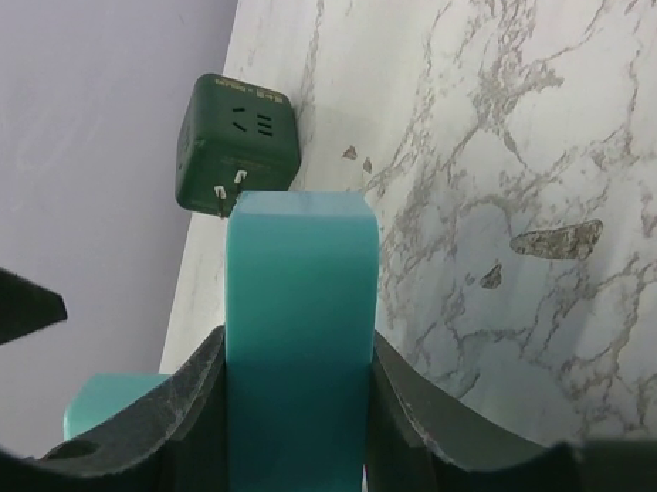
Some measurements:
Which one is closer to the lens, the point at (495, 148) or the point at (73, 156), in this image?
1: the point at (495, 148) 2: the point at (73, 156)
1
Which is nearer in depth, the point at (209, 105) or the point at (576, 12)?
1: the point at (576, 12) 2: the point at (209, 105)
1
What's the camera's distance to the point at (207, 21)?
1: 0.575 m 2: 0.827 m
1
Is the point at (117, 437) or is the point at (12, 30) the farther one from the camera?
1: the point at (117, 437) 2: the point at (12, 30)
2
